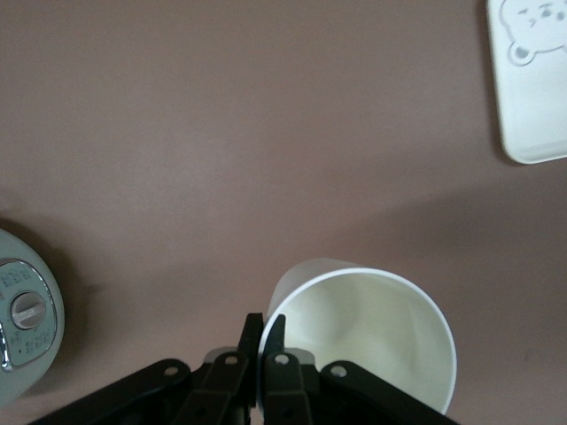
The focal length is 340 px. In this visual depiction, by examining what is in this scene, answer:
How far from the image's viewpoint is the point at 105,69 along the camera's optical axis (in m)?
0.425

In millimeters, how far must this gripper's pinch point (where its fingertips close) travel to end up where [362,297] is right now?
69

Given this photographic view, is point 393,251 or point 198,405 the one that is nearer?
point 198,405

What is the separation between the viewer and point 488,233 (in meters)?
0.437

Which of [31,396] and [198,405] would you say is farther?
[31,396]

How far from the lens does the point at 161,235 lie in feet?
1.484

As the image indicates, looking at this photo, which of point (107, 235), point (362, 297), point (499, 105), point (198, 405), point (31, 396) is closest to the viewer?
point (198, 405)

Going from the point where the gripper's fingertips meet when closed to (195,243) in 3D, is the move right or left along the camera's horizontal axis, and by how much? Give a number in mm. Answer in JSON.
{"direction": "left", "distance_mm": 109}

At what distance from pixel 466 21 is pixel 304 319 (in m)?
0.408

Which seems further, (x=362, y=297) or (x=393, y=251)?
(x=393, y=251)

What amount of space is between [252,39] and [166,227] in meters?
0.261

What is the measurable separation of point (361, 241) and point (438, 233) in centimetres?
9.9

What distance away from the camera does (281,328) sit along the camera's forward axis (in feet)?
0.480

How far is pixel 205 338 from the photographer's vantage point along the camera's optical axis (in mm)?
469

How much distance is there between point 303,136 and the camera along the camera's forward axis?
1.406ft

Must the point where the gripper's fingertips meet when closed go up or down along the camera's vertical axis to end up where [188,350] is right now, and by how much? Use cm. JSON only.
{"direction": "down", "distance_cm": 12.3}

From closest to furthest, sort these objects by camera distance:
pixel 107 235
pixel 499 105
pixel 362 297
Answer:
1. pixel 362 297
2. pixel 499 105
3. pixel 107 235

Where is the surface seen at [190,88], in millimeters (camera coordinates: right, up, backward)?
(-119, 158, -425)

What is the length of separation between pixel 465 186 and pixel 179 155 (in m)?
0.364

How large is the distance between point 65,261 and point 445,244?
0.505 m

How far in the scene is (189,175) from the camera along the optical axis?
440 millimetres

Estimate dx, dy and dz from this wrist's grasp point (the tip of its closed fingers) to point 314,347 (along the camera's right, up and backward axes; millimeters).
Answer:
(28, -17, -44)

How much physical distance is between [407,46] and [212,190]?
0.297m

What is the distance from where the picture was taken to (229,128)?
43.0 cm

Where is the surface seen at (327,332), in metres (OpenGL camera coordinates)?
(0.025, -0.071, -0.208)

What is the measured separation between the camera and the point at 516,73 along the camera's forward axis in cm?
40.8

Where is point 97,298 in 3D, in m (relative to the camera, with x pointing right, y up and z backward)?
(-0.259, -0.113, -0.467)
